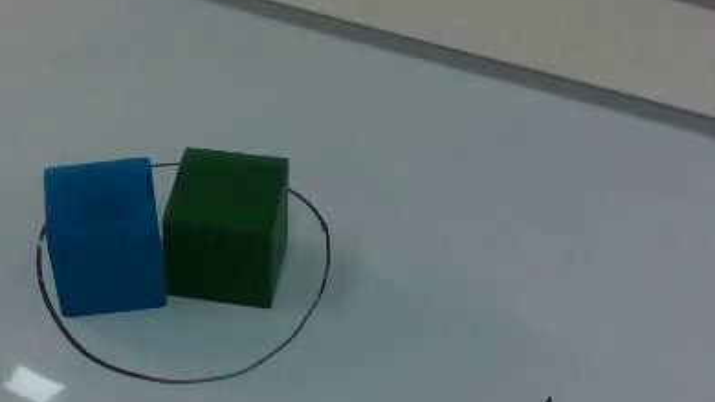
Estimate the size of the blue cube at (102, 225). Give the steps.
Physical size ≈ 6.7 cm
Opposite edges: (95, 163), (112, 311)
Size in the image = √((112 − 95)² + (311 − 163)²) = 149 px
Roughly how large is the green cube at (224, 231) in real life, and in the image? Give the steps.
Physical size ≈ 6.7 cm
Opposite edges: (217, 300), (233, 152)
Size in the image = √((233 − 217)² + (300 − 152)²) = 149 px
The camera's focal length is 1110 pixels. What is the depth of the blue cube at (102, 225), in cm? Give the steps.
Depth = focal length × physical size / size in the image = 1110 × 6.7 / 149 = 49.9 cm
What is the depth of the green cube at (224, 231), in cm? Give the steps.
Depth = focal length × physical size / size in the image = 1110 × 6.7 / 149 = 49.9 cm
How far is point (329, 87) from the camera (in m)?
0.625
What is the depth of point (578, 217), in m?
0.548
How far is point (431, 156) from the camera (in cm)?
58.3
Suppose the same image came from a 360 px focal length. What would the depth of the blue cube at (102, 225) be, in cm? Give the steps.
Depth = focal length × physical size / size in the image = 360 × 6.7 / 149 = 16.2 cm
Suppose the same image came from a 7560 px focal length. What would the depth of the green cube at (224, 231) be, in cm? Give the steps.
Depth = focal length × physical size / size in the image = 7560 × 6.7 / 149 = 339.9 cm
